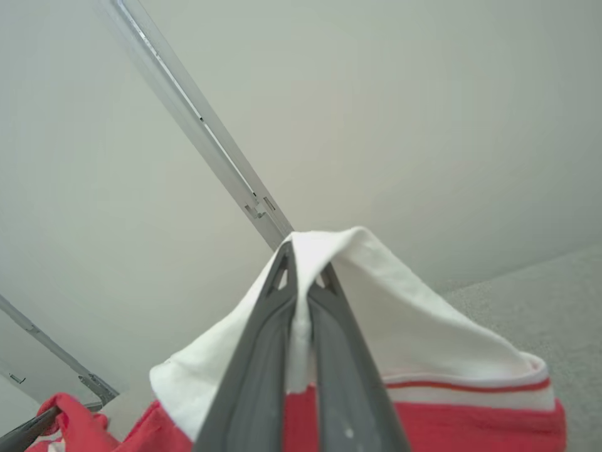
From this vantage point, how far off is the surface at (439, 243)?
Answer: Approximately 0.623 m
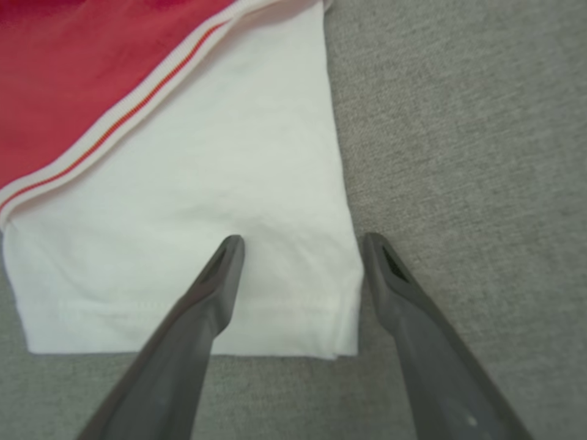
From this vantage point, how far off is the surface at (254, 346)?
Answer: Approximately 0.099 m
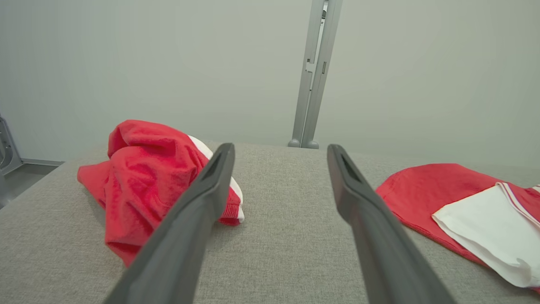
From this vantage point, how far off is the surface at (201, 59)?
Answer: Approximately 0.656 m
